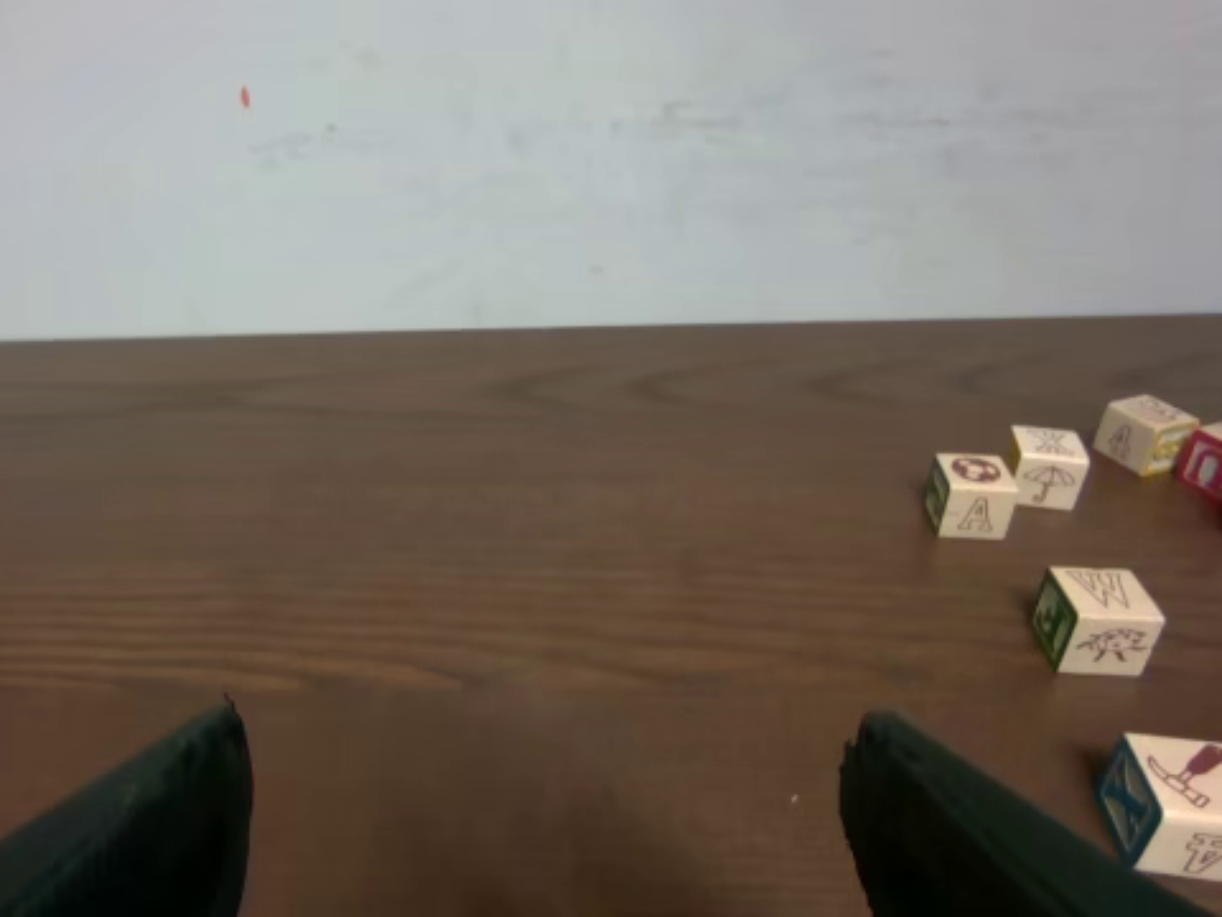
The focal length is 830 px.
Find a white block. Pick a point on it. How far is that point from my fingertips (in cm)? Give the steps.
Where the fingertips would meet: pixel (539, 753), depth ≈ 9.5 cm
White block: pixel (1047, 449), depth ≈ 39.3 cm
Forward = object depth − fingertip depth = 39.3 − 9.5 = 29.8 cm
Right of the fingertips ≈ 24.0 cm
Down from the fingertips ≈ -3.9 cm
Total distance = √(forward² + right² + down²) = √(29.8² + 24.0² + (-3.9)²) = 38.5 cm
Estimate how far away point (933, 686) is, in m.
0.32
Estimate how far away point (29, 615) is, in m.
0.36
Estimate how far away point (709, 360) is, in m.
0.56
